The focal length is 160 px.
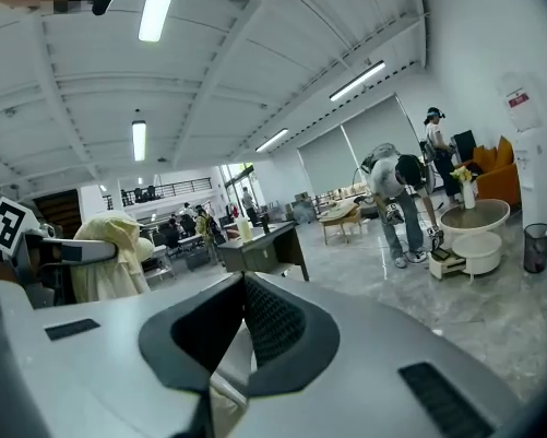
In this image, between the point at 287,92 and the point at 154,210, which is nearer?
the point at 287,92

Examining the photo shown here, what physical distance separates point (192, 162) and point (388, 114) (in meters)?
4.938

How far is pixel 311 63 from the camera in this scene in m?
1.919

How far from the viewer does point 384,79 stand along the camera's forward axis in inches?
106.90

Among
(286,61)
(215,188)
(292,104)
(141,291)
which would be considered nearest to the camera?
(141,291)

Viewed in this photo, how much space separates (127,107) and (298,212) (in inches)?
184.17

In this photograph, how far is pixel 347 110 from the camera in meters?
3.529

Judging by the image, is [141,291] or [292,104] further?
[292,104]

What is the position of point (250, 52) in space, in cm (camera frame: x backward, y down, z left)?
(-142.1, -203.0, 20.8)

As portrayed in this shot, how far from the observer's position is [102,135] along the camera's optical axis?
1.574 meters

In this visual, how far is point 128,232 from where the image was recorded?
0.579ft

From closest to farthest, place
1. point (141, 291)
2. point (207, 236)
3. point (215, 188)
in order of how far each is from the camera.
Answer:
point (141, 291) → point (207, 236) → point (215, 188)

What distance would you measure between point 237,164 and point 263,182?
1.016m

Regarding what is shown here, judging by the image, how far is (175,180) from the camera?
3.677m

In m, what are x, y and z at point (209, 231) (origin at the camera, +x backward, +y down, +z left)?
(-3.438, 0.287, 1.395)

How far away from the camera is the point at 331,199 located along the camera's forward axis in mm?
4702

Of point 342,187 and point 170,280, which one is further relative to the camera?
point 342,187

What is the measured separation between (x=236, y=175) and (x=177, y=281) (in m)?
2.964

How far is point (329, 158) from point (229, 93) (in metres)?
3.141

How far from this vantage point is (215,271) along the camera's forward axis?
3180 mm

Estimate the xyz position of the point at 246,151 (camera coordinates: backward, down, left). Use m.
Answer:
(-4.193, -1.842, 0.718)

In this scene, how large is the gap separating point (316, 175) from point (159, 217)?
14.640ft

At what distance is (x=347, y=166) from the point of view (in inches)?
163.49
